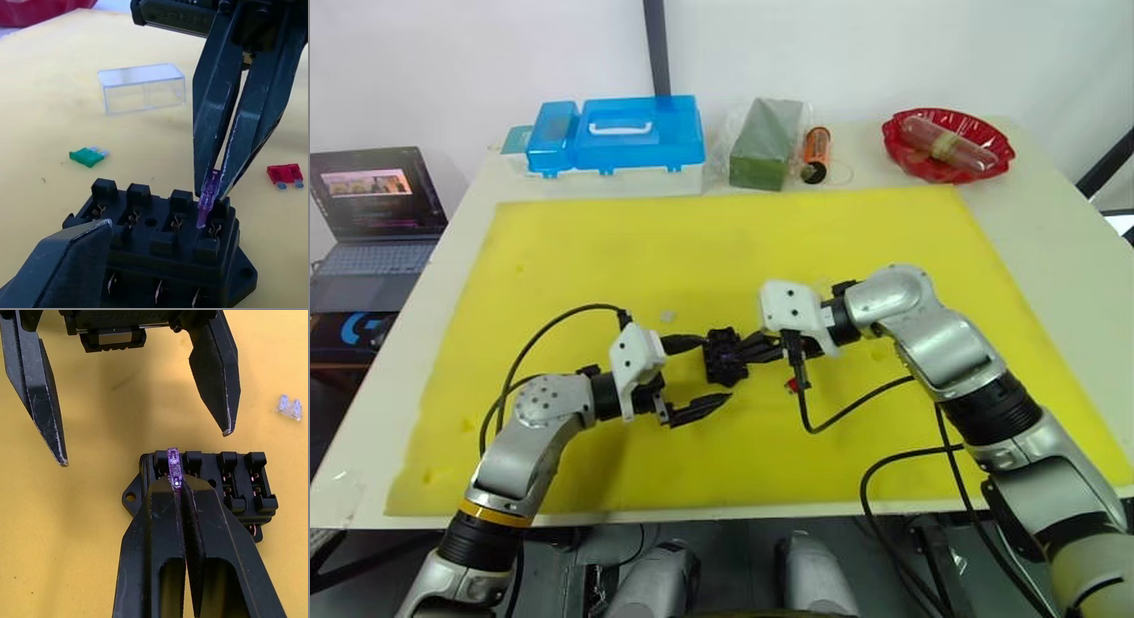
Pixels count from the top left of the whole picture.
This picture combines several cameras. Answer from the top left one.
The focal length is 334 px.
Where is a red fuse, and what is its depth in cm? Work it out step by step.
Pixel: (286, 173)
Opposite edges: (269, 177), (302, 175)
Apparent span = √((302 − 269)² + (177 − 175)²) = 33 px
Physical span ≈ 2.1 cm
Depth = focal length × physical span ÷ apparent span = 334 × 2.1 ÷ 33 = 21.3 cm
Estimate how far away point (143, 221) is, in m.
0.137
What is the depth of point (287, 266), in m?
0.153
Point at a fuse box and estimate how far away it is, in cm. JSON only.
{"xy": [160, 256], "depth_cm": 12.2}
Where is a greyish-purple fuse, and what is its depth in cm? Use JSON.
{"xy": [209, 201], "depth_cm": 12.3}
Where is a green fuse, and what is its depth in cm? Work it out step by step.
Pixel: (85, 156)
Opposite edges: (71, 159), (106, 156)
Apparent span = √((106 − 71)² + (159 − 156)²) = 35 px
Physical span ≈ 2.4 cm
Depth = focal length × physical span ÷ apparent span = 334 × 2.4 ÷ 35 = 22.9 cm
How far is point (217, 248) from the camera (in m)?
0.118
